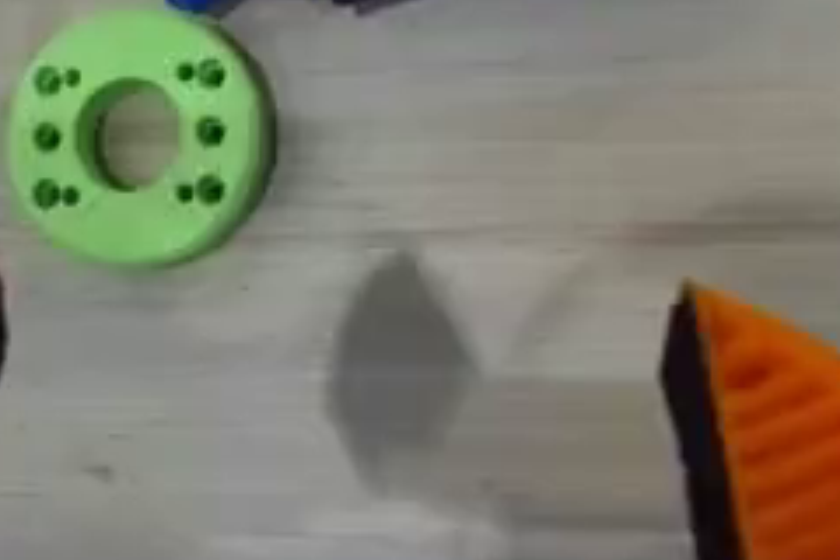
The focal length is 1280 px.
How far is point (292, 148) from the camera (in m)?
0.433
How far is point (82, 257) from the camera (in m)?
0.446
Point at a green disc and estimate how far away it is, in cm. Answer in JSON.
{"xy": [131, 47], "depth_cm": 42.6}
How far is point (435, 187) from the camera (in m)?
0.422
